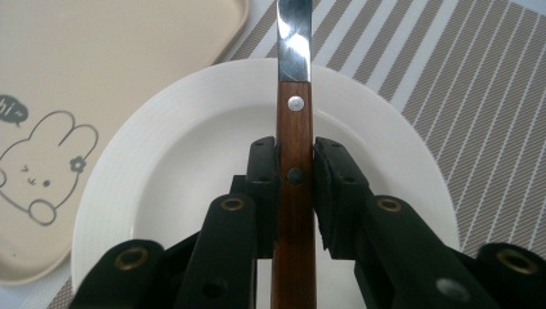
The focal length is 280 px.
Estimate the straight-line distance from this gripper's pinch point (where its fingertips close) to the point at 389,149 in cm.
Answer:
8.6

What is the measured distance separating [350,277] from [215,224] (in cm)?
13.5

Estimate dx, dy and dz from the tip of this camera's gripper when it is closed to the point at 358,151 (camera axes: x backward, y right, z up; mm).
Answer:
(-65, 46, 8)

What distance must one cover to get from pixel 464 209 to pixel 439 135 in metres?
0.055

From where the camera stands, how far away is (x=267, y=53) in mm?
224

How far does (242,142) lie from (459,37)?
19.8 cm

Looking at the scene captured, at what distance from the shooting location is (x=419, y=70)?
22.1 cm

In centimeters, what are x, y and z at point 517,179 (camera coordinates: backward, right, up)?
(-19.9, 17.5, -1.8)

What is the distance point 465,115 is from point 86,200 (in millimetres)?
263

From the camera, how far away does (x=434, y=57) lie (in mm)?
224

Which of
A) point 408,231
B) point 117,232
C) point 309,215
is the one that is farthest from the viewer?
point 117,232

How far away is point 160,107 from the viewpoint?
174mm

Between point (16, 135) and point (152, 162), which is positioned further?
point (16, 135)

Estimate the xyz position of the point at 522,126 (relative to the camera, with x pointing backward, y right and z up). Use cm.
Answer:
(-20.9, 18.8, 2.1)

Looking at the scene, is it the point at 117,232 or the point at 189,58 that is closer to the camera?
the point at 117,232

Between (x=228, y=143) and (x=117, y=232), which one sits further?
(x=228, y=143)

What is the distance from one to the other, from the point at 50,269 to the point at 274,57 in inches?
8.32

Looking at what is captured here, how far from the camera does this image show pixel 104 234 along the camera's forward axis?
6.13 inches

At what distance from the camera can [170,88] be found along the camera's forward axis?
176 millimetres

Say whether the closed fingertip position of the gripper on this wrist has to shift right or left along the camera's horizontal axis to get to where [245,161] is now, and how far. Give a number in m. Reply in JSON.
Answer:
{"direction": "left", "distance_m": 0.028}

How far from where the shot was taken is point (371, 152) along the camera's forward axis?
173mm

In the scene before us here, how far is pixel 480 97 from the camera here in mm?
215

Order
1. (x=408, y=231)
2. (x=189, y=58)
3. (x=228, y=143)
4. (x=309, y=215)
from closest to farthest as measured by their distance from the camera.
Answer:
(x=408, y=231) → (x=309, y=215) → (x=228, y=143) → (x=189, y=58)

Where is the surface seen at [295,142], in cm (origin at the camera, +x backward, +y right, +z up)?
(-9.7, 0.8, 0.4)

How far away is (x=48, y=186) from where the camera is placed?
0.192m

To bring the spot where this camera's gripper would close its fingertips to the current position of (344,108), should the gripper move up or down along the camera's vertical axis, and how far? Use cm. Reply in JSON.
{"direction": "up", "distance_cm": 3.5}

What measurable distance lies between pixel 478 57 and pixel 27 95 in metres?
0.353
